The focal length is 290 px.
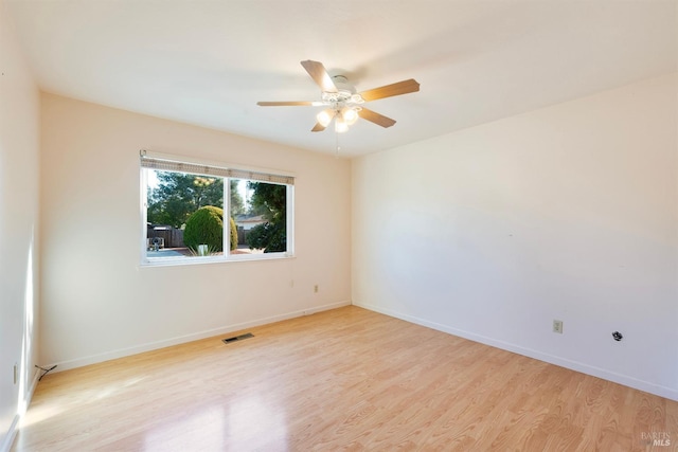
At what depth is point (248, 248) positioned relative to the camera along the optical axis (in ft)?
12.8

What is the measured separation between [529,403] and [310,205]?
10.9ft

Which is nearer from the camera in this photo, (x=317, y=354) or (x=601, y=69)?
(x=601, y=69)

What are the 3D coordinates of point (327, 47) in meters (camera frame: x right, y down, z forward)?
(-0.07, -1.16, 1.89)

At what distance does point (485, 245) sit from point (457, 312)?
0.90 m

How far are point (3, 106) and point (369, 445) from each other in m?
2.81

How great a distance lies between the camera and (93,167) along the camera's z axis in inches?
108

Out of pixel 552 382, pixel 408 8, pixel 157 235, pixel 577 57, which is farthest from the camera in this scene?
pixel 157 235

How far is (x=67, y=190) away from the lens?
262 centimetres

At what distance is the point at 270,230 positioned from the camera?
4.14 metres

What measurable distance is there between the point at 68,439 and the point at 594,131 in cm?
449

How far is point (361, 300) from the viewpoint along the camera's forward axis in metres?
4.75

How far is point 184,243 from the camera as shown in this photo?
10.9 feet

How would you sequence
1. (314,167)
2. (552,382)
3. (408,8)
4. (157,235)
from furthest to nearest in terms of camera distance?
1. (314,167)
2. (157,235)
3. (552,382)
4. (408,8)

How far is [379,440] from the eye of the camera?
1.78 m

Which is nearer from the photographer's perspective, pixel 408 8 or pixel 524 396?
pixel 408 8

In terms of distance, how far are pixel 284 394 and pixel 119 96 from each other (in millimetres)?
2917

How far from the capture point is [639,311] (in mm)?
2355

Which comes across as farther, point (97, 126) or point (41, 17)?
point (97, 126)

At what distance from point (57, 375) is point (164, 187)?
192 cm

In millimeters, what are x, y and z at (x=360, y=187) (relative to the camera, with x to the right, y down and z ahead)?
(354, -622, 4766)

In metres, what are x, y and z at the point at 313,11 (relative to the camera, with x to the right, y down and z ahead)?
(-0.14, -1.17, 1.59)

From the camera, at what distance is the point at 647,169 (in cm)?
233
